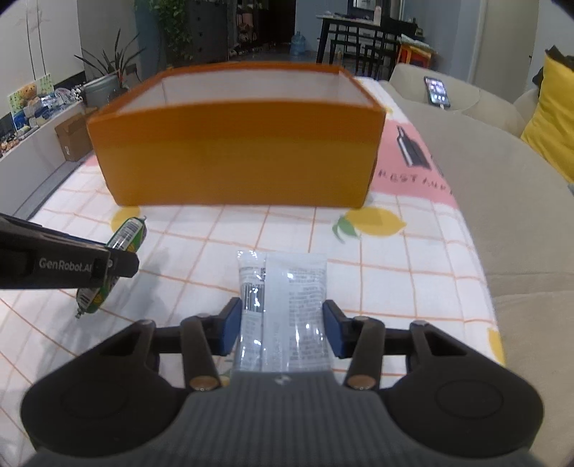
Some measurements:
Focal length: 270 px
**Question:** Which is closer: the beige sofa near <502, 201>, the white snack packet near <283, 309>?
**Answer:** the white snack packet

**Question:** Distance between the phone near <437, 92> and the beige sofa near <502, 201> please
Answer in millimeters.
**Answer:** 586 millimeters

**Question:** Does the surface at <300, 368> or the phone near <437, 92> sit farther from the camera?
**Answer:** the phone near <437, 92>

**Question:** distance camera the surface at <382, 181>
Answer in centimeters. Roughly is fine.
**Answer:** 32 centimeters

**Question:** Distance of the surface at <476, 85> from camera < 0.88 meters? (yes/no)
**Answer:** no

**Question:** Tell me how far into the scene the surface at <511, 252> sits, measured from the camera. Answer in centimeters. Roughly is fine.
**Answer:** 26 centimeters

